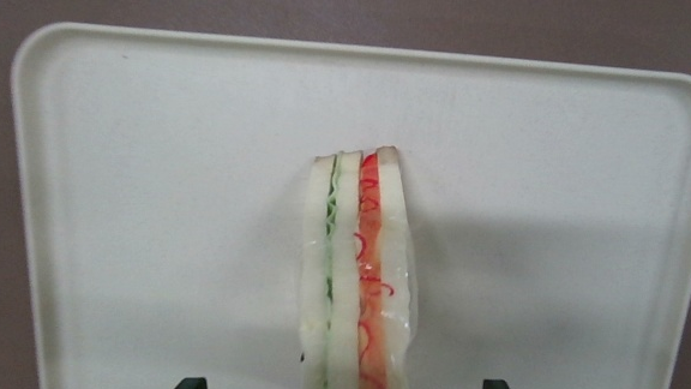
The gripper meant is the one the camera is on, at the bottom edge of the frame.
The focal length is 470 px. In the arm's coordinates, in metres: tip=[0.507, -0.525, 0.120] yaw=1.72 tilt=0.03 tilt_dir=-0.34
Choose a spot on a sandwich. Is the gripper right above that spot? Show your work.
Sandwich: at (355, 303)
Where the gripper would land: (354, 352)
Gap right in the picture ≈ 0.000 m
Gap up in the picture ≈ 0.016 m
Picture right, in the arm's axes = (cos(yaw), sin(yaw)) = (cos(1.72), sin(1.72)) = (-0.149, 0.989)
Picture up, in the arm's axes = (-sin(yaw), cos(yaw)) = (-0.989, -0.149)
Move = gap right · picture right + gap up · picture up = 0.000 · (-0.149, 0.989) + 0.016 · (-0.989, -0.149) = (-0.016, -0.002) m
New position = tip + move = (0.507, -0.525) + (-0.016, -0.002) = (0.491, -0.527) m
Distance to move = √((-0.016)² + (-0.002)²) = 0.016 m
Lined up (within 0.02 m)? 0.016 < 0.02, so yes
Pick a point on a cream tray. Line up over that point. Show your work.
Cream tray: at (572, 243)
Where the gripper would land: (354, 352)
Gap right in the picture ≈ 0.121 m
Gap up in the picture ≈ 0.026 m
Picture right, in the arm's axes = (cos(yaw), sin(yaw)) = (cos(1.72), sin(1.72)) = (-0.149, 0.989)
Picture up, in the arm's axes = (-sin(yaw), cos(yaw)) = (-0.989, -0.149)
Move = gap right · picture right + gap up · picture up = 0.121 · (-0.149, 0.989) + 0.026 · (-0.989, -0.149) = (-0.044, 0.116) m
New position = tip + move = (0.507, -0.525) + (-0.044, 0.116) = (0.463, -0.409) m
Distance to move = √((-0.044)² + 0.116²) = 0.124 m
Lined up to begin with (within 0.02 m)? 0.124 ≥ 0.02, so no
